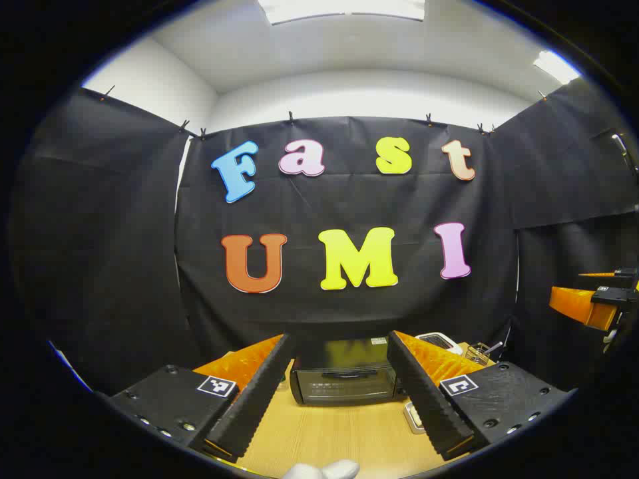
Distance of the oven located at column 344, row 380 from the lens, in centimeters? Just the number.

40.8

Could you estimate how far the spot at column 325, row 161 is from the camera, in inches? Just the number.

37.1

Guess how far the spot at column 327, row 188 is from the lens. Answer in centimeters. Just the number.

92.2

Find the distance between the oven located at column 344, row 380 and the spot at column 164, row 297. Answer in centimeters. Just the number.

84.1

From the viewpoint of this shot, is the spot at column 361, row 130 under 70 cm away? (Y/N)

N.

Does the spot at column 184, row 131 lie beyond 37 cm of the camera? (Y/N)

Y.

